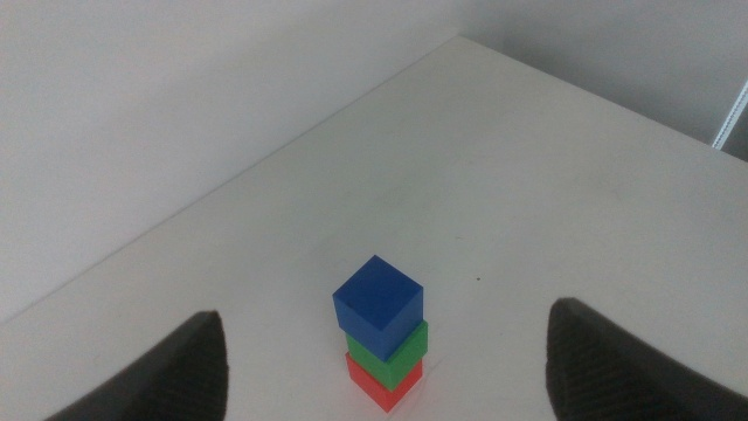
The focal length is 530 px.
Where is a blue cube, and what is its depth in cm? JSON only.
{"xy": [378, 298], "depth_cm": 38.1}
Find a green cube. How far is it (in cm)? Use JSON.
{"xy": [390, 370], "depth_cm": 41.6}
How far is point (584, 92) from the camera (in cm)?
78.5
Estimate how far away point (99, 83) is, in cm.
52.9
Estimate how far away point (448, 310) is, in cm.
56.7
